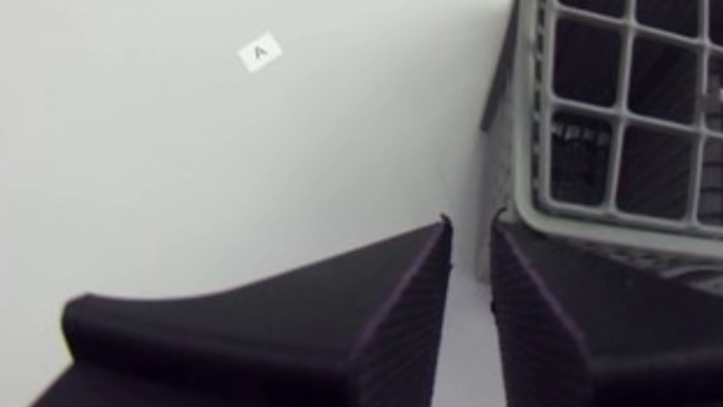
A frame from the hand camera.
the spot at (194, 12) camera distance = 38 centimeters
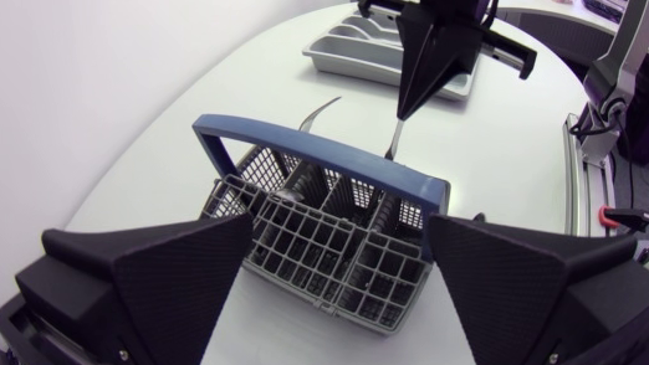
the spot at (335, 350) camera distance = 28 centimeters
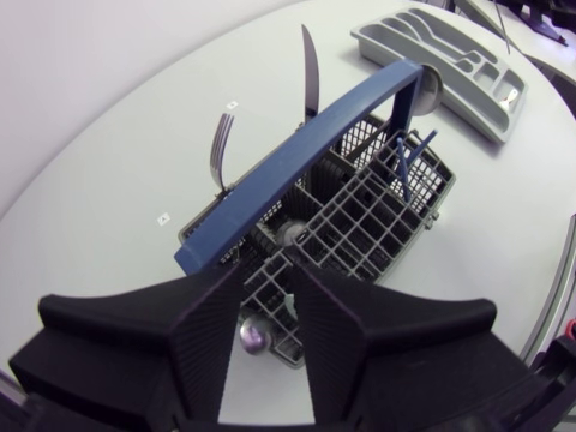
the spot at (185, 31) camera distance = 52 centimeters
